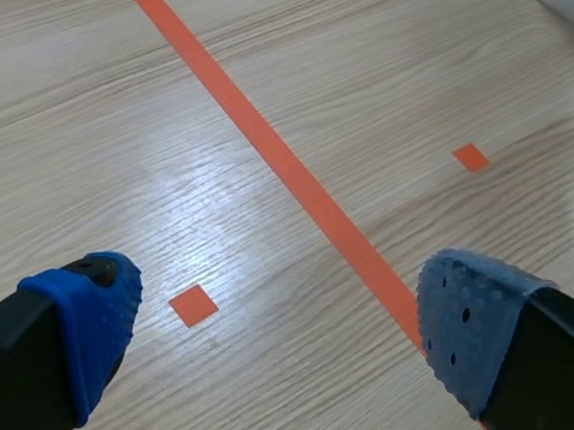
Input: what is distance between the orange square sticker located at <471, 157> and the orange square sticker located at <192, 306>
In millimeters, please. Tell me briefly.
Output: roughly 208mm
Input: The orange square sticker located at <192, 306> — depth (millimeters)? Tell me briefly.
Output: Around 306mm.
